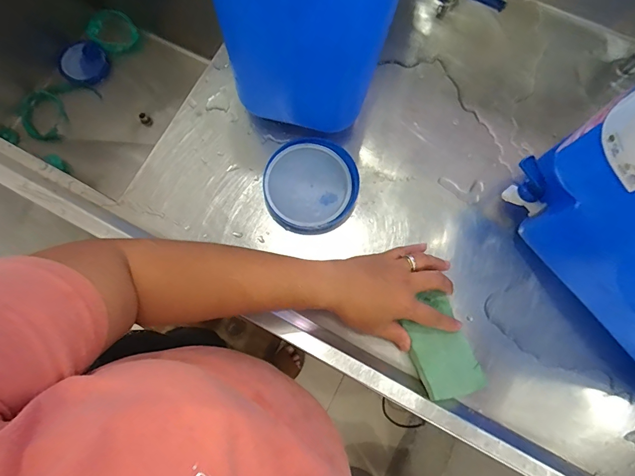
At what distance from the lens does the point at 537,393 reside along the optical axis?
447 mm

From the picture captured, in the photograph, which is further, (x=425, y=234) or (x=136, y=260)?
(x=425, y=234)

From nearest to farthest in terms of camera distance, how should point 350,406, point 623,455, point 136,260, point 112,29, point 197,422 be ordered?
point 197,422
point 136,260
point 623,455
point 112,29
point 350,406

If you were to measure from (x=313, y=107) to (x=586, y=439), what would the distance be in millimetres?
494

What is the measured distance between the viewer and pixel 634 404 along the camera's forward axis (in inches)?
17.74

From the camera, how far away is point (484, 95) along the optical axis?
541 millimetres

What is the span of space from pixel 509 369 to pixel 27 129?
44.17 inches

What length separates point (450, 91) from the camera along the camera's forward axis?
1.778 feet

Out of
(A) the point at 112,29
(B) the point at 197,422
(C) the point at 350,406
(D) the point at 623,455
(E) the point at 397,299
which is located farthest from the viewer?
(C) the point at 350,406

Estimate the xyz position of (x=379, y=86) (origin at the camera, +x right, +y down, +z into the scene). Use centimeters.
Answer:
(8.7, -21.6, 54.3)

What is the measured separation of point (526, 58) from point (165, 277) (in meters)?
0.568

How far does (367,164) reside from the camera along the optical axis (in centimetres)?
51.2

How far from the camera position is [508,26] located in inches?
22.34

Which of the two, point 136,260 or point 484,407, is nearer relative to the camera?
point 136,260

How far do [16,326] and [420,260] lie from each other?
1.197 ft

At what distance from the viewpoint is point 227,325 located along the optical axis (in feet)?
4.345

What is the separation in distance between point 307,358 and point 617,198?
3.464ft

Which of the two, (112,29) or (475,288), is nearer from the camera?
(475,288)

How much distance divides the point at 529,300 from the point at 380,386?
0.212 meters

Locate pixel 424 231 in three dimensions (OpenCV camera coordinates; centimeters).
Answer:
(13.9, -0.9, 50.1)

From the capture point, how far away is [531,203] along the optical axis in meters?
0.464

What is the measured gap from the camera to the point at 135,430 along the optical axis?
0.596 ft

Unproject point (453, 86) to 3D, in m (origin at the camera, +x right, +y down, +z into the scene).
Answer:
(0.192, -0.215, 0.545)
